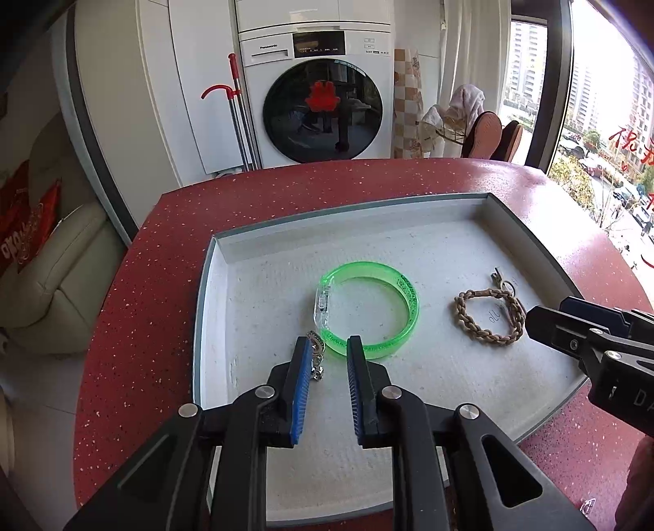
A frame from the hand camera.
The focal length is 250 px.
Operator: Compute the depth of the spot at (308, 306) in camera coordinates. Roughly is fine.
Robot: That's 7 inches.
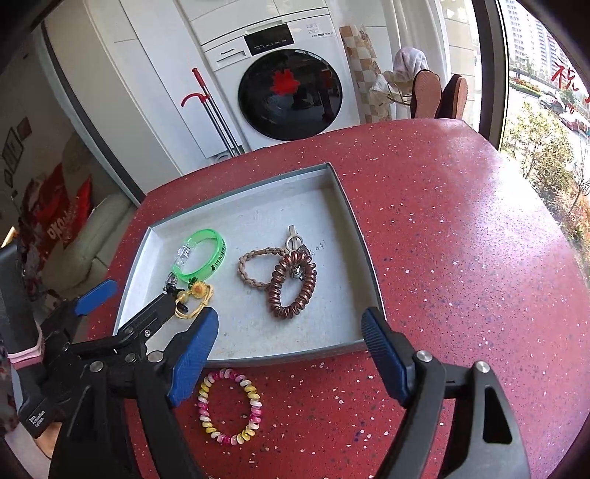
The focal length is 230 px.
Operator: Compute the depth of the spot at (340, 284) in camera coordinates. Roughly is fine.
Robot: That's 8 inches.
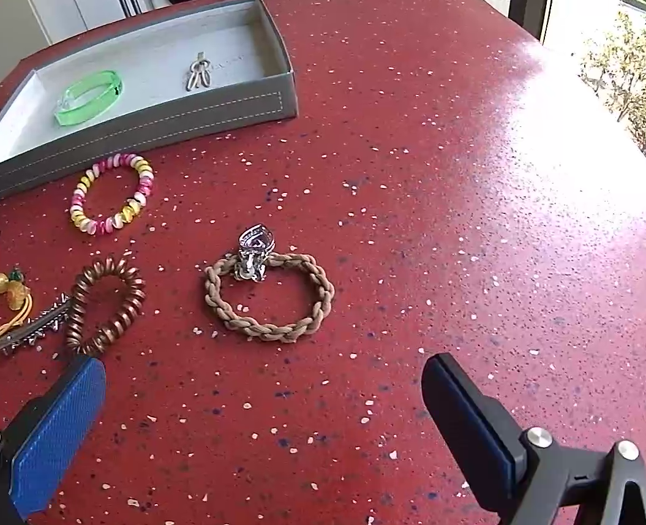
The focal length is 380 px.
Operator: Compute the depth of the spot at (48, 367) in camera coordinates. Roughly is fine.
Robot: That's 6 inches.
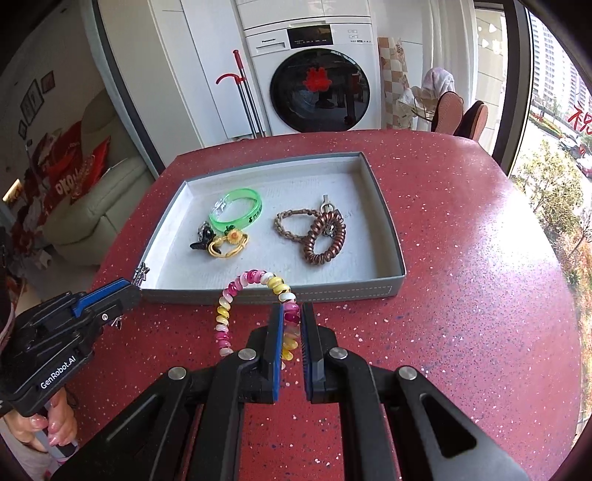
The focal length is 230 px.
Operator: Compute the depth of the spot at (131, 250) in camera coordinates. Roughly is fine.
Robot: That's 13 inches.
